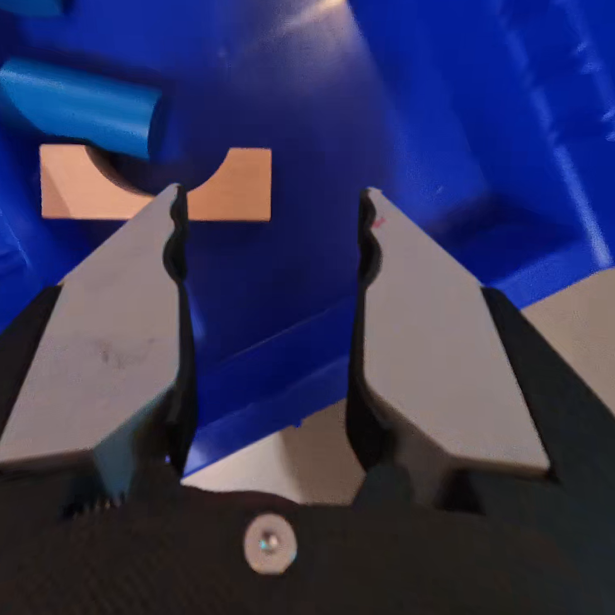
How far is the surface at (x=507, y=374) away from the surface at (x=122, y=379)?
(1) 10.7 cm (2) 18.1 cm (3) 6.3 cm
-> 3
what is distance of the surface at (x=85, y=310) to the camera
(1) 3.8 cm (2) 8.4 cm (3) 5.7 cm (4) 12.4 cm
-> 2
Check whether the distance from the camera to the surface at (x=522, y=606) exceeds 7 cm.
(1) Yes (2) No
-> 2
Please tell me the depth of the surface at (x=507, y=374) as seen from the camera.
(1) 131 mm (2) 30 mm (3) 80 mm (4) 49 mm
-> 3
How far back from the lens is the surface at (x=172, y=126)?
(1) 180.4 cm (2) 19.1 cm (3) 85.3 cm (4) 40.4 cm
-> 2
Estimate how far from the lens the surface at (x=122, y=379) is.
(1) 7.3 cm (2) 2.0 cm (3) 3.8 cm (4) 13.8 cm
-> 1
